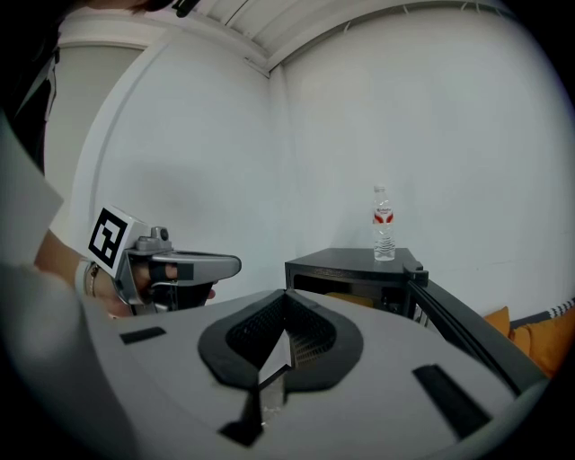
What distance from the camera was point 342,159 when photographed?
2.059 feet

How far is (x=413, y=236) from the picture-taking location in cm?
43.9

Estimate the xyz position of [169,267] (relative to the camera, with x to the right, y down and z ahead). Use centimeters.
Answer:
(-11.3, 3.9, 10.2)

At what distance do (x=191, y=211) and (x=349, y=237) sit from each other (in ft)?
2.365

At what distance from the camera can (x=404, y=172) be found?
448 millimetres

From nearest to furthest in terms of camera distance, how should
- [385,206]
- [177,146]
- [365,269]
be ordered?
1. [365,269]
2. [385,206]
3. [177,146]

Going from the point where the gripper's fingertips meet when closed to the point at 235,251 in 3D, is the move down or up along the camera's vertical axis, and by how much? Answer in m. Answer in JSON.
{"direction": "down", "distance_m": 0.065}

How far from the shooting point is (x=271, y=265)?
0.780 m

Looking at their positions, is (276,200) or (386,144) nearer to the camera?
(386,144)

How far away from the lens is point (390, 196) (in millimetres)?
498

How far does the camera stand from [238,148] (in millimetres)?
674

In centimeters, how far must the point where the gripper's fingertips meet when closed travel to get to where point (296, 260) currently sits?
36.8

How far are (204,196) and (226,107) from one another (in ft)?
1.936

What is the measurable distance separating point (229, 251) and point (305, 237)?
0.423 meters

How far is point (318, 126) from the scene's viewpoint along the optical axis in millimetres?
699

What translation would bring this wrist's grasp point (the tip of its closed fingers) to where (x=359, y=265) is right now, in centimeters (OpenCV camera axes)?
(19.8, 5.0, 22.4)

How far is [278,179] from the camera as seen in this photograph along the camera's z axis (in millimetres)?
857

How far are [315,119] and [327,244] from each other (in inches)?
30.30

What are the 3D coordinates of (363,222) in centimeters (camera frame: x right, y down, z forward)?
(34.7, -2.1, 58.0)

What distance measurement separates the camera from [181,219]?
1.504 ft

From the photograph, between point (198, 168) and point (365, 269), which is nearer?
point (365, 269)

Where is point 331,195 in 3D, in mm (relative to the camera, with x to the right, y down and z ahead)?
(223, -164, 679)

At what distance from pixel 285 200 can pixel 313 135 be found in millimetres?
443

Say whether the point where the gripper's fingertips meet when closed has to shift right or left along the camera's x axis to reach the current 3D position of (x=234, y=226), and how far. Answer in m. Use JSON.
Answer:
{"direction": "left", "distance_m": 0.253}

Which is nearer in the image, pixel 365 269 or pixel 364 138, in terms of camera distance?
pixel 365 269

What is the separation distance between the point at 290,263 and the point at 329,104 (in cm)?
92.0

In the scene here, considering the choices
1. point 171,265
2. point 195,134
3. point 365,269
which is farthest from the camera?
point 195,134
